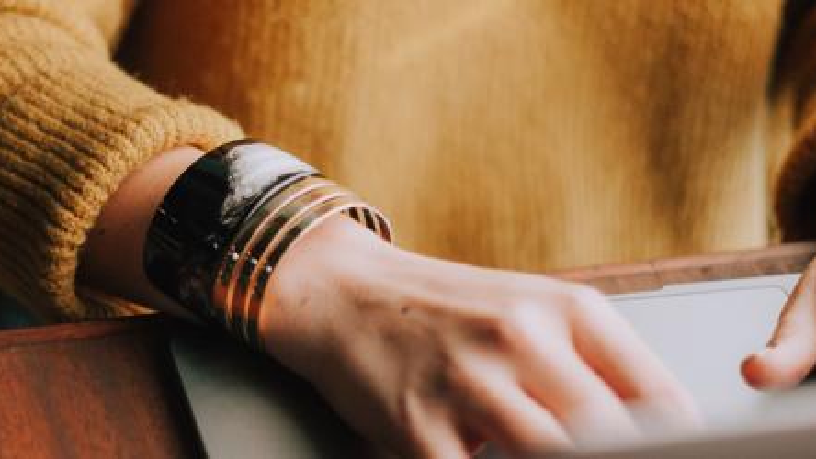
Could you estimate how far the bracelet at [239, 230] is from the camera?
(1) 717mm
(2) 1109mm
1
Could you estimate how far pixel [357, 26] is from the camera?
(1) 540mm
(2) 1572mm
(3) 922mm
(4) 2682mm
3
Could you estimate how far pixel [747, 24] is from the camera?
(1) 1931mm
(2) 961mm
2
